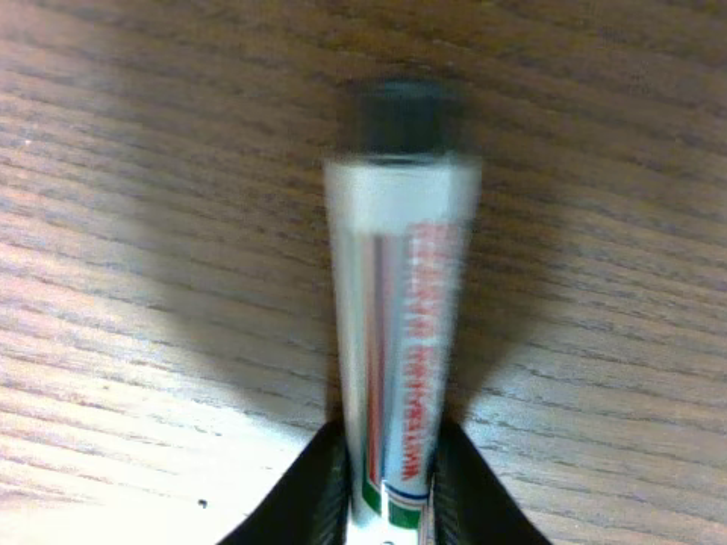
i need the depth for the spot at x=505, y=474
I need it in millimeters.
98 mm or so.
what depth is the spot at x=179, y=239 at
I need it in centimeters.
The spot at x=179, y=239 sits about 7.9 cm away.
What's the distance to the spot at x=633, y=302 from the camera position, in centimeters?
Somewhere near 7.9 cm.
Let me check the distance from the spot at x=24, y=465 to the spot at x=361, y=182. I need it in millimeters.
approx 94 mm
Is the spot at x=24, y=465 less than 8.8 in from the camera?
Yes
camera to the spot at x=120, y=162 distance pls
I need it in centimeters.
7.4 cm, roughly.
